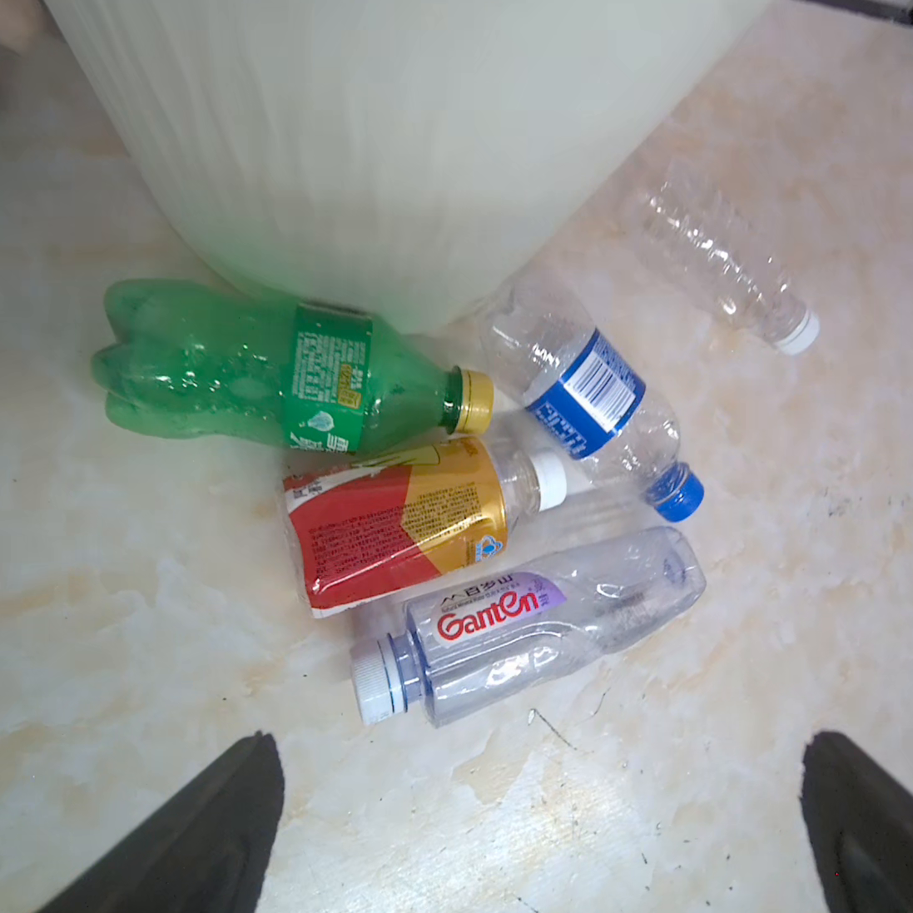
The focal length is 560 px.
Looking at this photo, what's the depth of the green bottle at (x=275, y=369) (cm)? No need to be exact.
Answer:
It's about 23 cm away.
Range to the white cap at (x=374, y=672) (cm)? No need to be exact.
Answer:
Maybe 24 cm.
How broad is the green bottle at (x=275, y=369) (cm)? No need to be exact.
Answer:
Just about 6 cm.
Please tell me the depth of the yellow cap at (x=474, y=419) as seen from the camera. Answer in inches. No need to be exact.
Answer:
Estimated at 11 in.
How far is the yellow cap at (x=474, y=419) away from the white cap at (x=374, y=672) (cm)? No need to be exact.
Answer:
12 cm or so.
